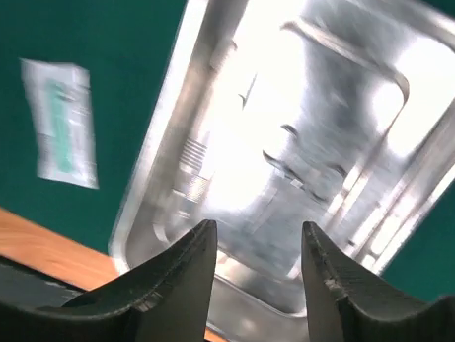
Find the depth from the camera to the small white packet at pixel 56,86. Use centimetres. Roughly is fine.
Approx. 28 centimetres
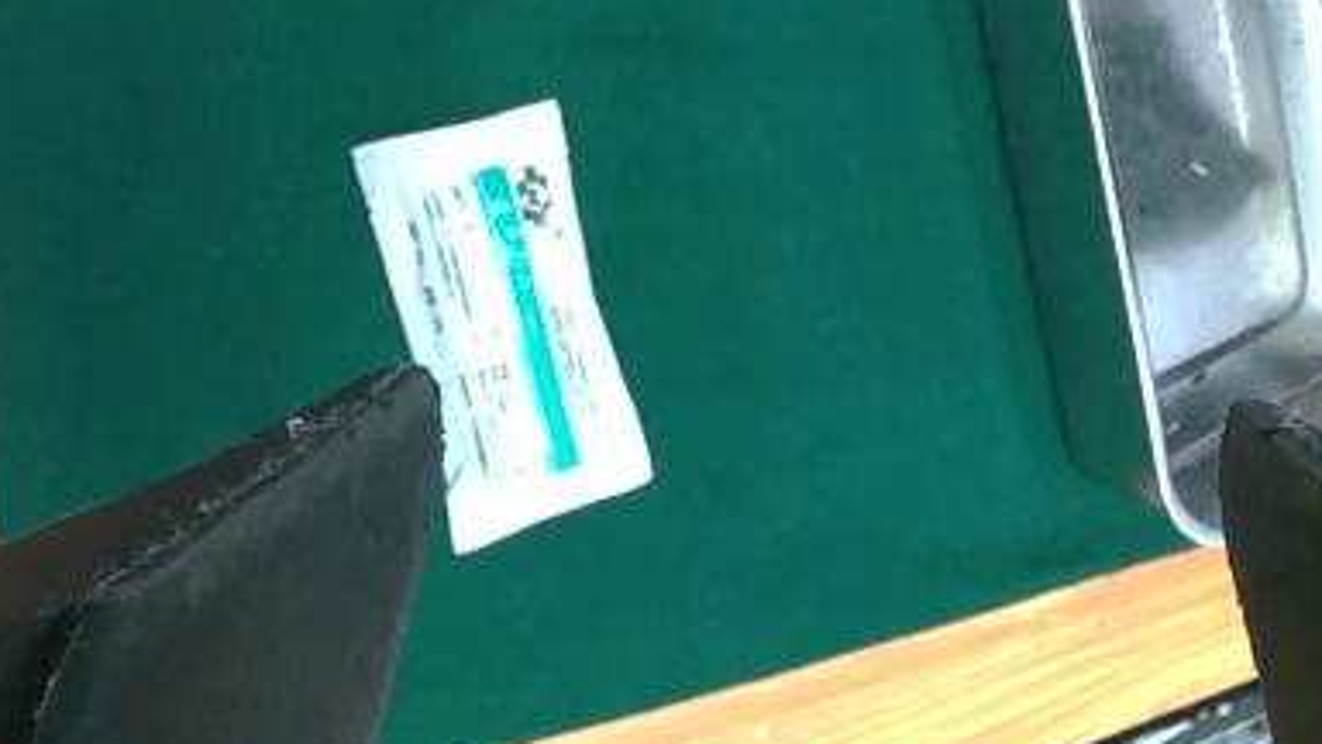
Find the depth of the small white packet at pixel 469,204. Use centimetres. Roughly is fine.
Approx. 30 centimetres
